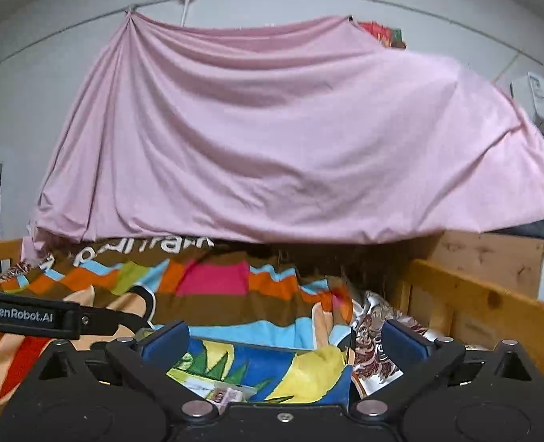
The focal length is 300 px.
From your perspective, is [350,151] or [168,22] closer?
[350,151]

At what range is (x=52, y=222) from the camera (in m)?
0.72

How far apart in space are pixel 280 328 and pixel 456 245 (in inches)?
13.88

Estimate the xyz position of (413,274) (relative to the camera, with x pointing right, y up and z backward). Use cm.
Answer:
(29.9, -11.0, -57.4)

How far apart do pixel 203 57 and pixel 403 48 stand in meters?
0.80

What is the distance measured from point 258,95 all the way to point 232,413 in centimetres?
75.7

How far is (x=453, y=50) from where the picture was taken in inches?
39.50

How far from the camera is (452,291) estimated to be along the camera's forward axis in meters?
0.42

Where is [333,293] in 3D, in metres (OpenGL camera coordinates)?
(0.126, -0.148, -0.590)

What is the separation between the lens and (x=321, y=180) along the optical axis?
23.75 inches

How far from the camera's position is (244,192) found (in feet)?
2.21

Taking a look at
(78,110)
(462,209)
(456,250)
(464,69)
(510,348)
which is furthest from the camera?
(78,110)

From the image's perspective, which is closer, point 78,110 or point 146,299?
point 146,299

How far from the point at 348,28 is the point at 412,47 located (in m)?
0.29

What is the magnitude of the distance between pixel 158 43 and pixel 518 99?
5.003 feet

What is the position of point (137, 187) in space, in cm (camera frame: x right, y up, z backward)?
(-38.5, 10.3, -79.1)

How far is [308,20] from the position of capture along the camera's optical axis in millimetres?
990

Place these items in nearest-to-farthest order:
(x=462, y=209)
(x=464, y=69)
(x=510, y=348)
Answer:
(x=510, y=348) < (x=462, y=209) < (x=464, y=69)

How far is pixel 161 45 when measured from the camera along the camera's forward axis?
2.852ft

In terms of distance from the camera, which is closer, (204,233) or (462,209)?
(462,209)

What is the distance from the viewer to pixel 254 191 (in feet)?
2.18

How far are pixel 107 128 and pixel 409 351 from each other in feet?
3.66

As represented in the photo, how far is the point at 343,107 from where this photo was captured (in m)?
0.62
